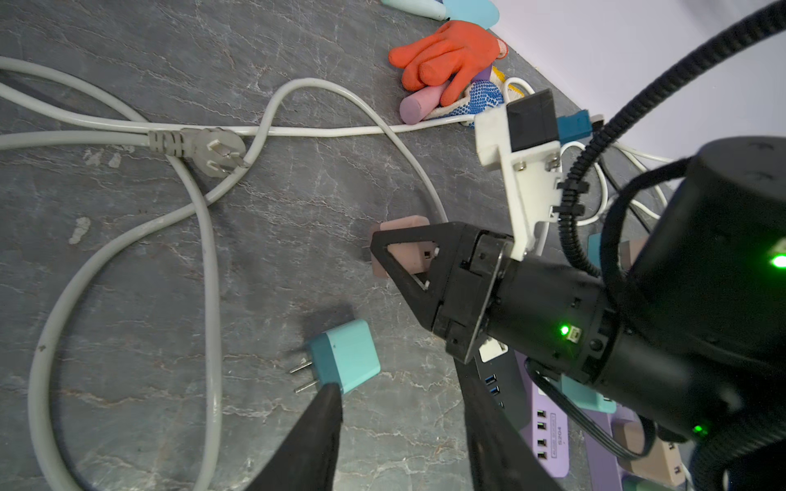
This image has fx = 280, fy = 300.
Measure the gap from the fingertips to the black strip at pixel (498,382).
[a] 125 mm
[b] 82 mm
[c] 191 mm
c
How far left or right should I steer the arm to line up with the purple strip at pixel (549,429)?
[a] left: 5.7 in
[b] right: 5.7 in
b
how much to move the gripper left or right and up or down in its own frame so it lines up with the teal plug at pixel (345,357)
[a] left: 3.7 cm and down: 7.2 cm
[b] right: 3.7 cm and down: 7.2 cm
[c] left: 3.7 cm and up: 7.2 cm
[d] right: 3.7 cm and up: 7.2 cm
a
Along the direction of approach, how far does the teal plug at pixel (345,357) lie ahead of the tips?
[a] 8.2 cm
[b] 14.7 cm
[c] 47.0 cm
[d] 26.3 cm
a
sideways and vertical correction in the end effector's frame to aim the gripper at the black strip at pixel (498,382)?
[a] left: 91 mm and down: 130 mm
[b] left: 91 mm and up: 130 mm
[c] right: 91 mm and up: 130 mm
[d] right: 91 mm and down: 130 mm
d
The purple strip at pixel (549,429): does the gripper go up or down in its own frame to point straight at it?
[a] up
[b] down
b
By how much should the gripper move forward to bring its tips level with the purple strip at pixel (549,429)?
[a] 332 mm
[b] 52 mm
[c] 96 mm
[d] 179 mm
c
